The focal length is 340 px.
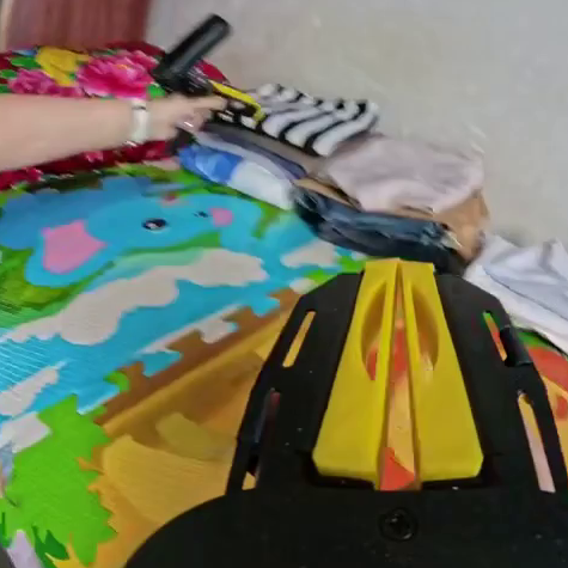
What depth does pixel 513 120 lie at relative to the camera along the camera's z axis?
28.51 inches

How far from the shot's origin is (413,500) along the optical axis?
0.047 meters

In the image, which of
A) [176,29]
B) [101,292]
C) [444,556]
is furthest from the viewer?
[176,29]

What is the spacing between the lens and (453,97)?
2.662ft

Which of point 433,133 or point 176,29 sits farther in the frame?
point 176,29

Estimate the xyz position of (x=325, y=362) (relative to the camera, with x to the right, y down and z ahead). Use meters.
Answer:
(0.010, 0.019, 0.081)

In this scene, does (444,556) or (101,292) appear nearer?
(444,556)

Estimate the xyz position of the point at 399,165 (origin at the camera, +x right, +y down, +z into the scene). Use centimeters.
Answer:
(27.7, -29.9, 77.6)

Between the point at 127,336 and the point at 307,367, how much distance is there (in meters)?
0.410

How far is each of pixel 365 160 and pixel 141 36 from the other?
5.515 ft

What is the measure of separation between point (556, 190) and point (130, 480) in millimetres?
1099

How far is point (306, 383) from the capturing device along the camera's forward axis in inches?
3.07

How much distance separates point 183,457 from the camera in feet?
1.000

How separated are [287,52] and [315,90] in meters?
0.207

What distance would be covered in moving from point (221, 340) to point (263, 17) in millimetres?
1292

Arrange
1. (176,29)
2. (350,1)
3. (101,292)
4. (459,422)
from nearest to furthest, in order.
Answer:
(459,422) → (101,292) → (350,1) → (176,29)

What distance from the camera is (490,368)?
6.7 centimetres

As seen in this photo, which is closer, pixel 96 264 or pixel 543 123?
pixel 96 264

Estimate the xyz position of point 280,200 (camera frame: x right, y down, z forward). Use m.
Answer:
(-0.015, -0.212, 0.864)

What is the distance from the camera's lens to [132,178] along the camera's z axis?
3.106 ft

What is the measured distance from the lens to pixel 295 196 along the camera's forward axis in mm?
884

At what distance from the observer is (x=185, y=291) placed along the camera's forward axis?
0.532 meters

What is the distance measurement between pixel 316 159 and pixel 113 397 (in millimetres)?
694
